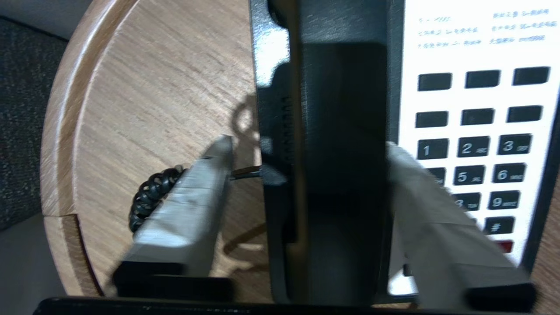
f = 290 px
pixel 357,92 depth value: 117 millimetres
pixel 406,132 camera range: 149 millimetres
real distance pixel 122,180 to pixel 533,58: 249 millimetres
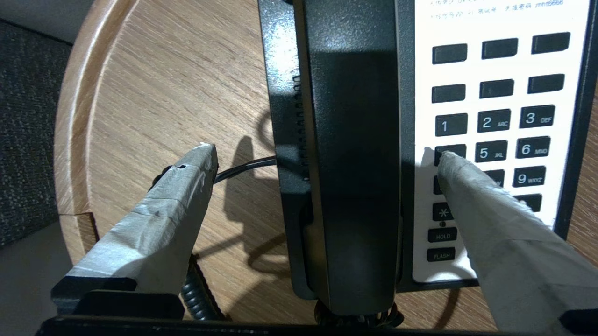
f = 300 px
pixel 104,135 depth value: 198 millimetres
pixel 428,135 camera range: 147 millimetres
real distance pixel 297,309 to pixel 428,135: 158 millimetres
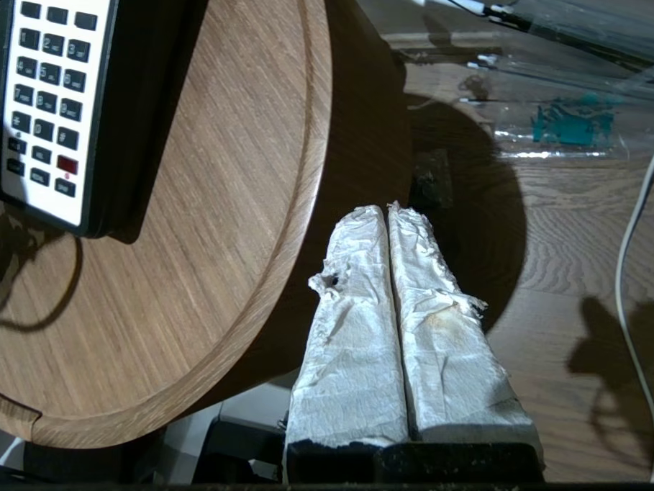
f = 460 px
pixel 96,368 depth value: 283 millimetres
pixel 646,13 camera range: 513 millimetres
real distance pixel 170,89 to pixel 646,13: 548 millimetres
